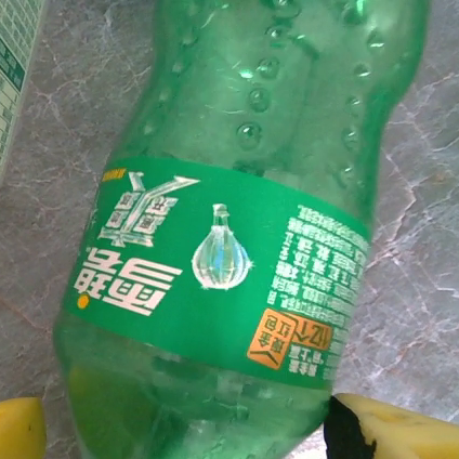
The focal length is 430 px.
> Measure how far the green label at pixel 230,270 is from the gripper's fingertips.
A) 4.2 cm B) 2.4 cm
A)
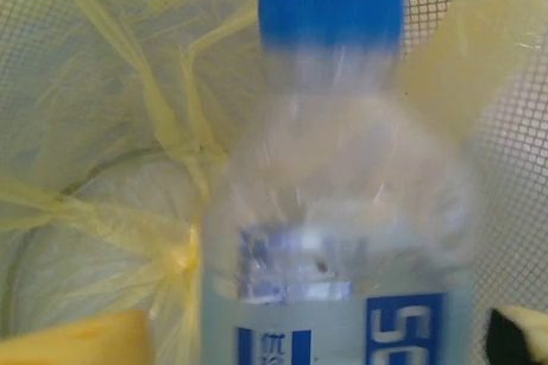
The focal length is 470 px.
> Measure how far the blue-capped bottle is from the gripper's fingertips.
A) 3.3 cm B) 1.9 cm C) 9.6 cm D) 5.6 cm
B)
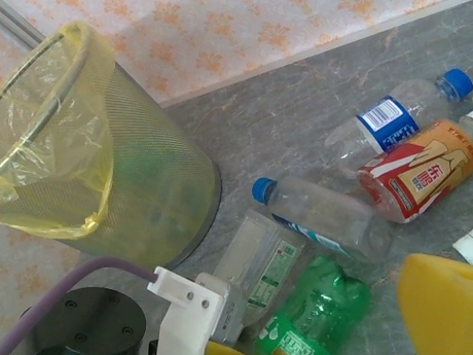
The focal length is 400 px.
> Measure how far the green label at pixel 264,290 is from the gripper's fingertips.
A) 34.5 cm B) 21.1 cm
A)
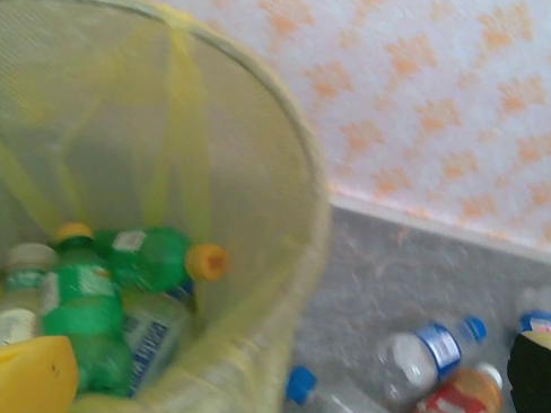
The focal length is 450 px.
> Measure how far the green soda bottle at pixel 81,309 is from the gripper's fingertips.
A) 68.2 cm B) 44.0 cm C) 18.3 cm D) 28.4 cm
D)
